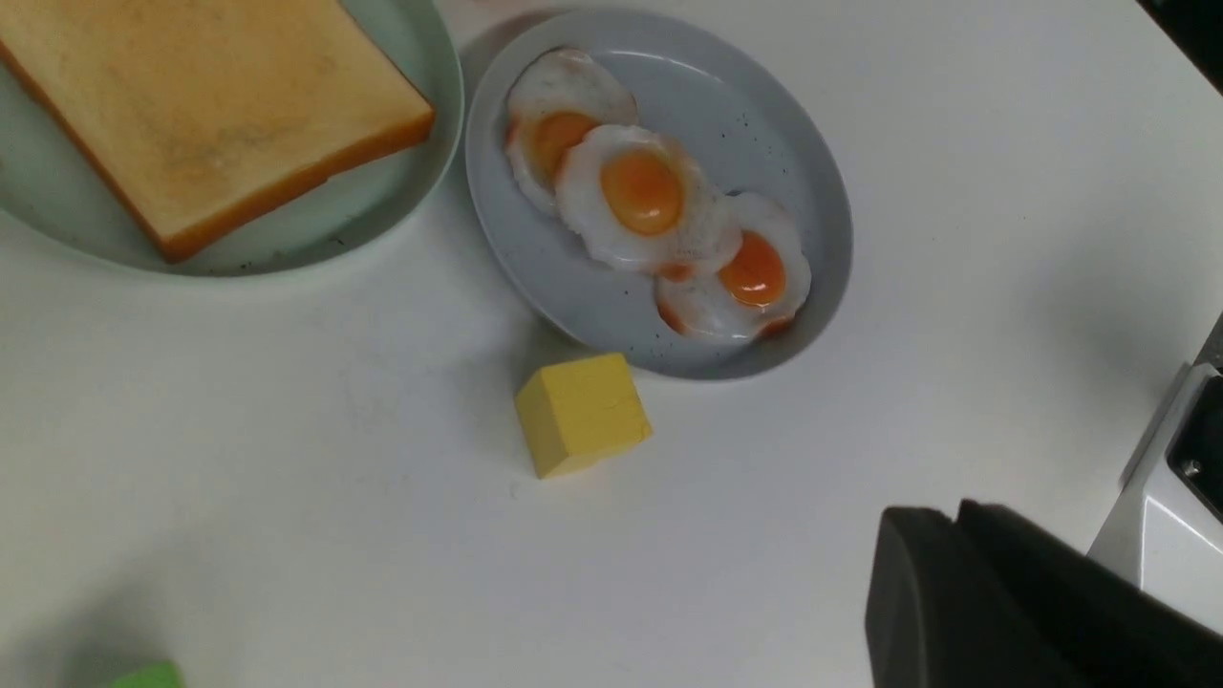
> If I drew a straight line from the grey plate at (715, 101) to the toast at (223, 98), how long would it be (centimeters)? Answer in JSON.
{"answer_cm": 22.6}
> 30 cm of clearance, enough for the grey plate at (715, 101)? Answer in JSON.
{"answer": true}
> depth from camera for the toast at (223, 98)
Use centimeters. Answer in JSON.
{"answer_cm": 31.7}
